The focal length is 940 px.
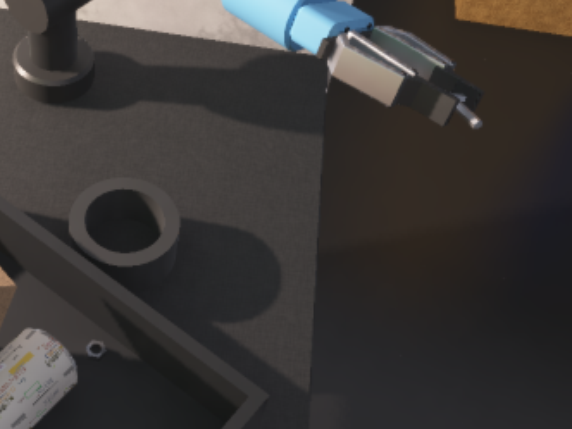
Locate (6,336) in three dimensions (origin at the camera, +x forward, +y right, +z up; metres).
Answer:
(0.837, -0.255, -0.112)

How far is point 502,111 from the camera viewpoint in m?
2.456

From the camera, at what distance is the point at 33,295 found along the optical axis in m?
0.868

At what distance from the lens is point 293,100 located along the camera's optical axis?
3.549 ft

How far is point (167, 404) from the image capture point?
0.825 metres

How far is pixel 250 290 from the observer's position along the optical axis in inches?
36.05

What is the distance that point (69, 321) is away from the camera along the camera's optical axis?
858 millimetres

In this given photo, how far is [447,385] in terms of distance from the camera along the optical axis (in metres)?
1.941

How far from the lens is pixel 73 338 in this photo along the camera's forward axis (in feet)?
2.780

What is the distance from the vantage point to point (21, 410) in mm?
741
